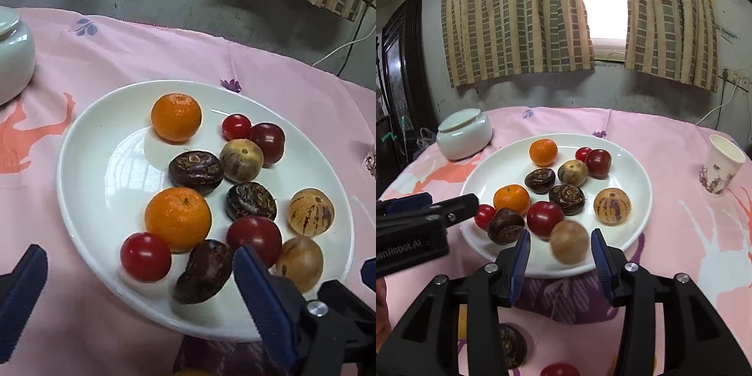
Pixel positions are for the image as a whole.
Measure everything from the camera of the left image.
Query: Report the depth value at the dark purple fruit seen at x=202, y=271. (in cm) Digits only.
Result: 16.3
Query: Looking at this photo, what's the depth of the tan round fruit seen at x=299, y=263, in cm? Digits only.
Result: 18.0
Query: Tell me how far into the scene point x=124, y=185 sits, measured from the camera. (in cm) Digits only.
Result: 23.1
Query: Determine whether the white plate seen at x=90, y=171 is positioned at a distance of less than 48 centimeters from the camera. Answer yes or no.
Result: Yes
